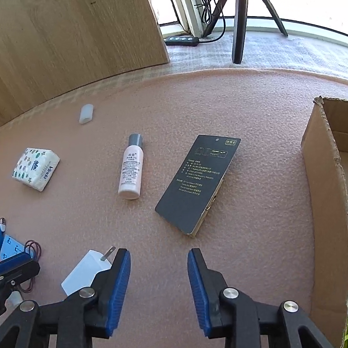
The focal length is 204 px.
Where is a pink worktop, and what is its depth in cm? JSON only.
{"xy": [256, 112], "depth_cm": 19.3}
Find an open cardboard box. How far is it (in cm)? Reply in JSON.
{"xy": [322, 178], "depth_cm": 11.3}
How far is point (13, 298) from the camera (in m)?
0.195
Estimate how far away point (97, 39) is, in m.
0.251
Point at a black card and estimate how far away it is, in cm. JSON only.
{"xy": [198, 184], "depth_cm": 16.9}
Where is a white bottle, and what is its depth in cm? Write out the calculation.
Location: (132, 168)
Edges: (121, 165), (141, 167)
Size in pixels = √((141 − 121)² + (167 − 165)²) = 20 px
Physical size ≈ 1.9 cm
Depth = focal length × physical size ÷ size in pixels = 204 × 1.9 ÷ 20 = 19.4 cm
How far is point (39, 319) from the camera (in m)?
0.061
